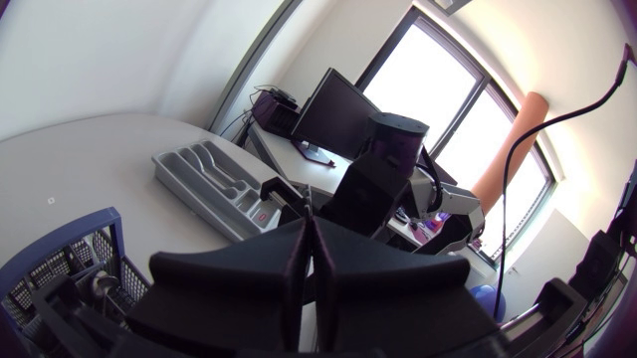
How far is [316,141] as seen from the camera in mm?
1420

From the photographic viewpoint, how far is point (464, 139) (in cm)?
219.7

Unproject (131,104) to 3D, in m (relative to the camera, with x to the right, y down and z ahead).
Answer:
(-0.674, -0.219, 0.644)

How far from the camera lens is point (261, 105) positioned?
142.5 cm

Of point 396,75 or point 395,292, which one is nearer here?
point 395,292

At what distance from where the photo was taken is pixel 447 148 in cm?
225.8

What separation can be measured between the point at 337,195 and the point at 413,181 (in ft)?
0.318

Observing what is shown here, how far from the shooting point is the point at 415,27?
1964mm

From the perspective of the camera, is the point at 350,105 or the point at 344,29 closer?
the point at 350,105

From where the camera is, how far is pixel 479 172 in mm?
2253

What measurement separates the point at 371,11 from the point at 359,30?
266 millimetres

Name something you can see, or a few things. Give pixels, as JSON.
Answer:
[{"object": "organizer", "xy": [215, 179]}, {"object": "basket", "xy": [59, 269]}]

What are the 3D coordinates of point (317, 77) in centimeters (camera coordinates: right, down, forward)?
(7.7, -83.7, 210.6)

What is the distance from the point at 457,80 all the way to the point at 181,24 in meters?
2.636

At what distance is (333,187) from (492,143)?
2.335 meters

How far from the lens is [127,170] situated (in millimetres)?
450

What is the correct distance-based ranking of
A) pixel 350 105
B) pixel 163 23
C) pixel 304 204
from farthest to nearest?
pixel 350 105
pixel 163 23
pixel 304 204

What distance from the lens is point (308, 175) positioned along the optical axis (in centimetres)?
122.2
